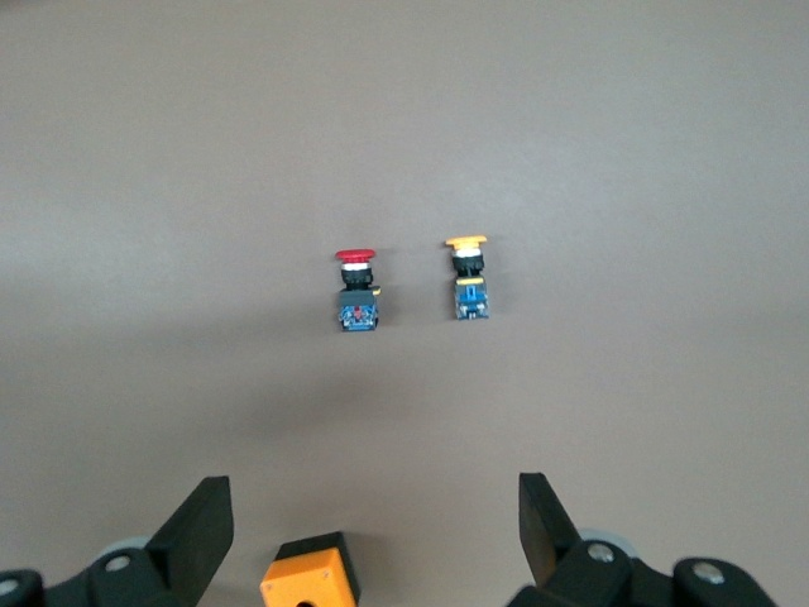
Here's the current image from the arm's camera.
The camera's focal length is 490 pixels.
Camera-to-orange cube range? I'd say 0.466 metres.
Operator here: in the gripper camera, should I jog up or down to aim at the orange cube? Needs to go down.
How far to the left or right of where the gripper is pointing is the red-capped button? 0.034 metres left, approximately.
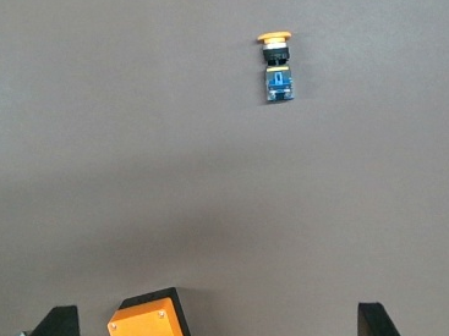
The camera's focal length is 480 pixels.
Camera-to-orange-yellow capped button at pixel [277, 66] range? I'd say 0.535 metres.
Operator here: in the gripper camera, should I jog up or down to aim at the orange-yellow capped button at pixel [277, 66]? Needs to go up.
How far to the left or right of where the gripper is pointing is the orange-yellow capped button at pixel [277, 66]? 0.045 metres right, approximately.
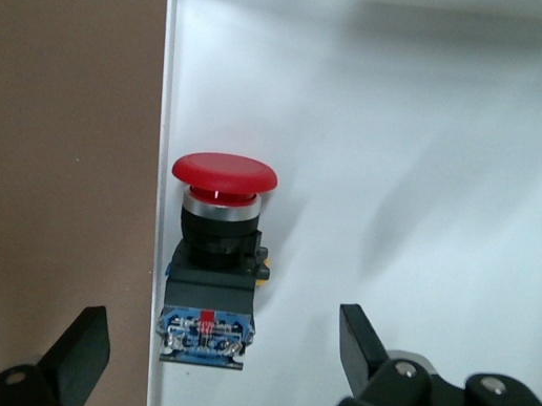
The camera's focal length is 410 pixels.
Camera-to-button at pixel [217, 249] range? I'd say 0.241 metres.
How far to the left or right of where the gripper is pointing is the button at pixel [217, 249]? 0.008 metres left, approximately.
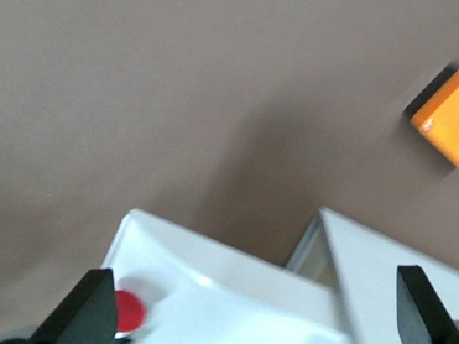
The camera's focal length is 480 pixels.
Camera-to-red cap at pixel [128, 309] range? I'd say 0.359 metres.
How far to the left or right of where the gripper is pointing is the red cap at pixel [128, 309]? 0.108 metres left, approximately.
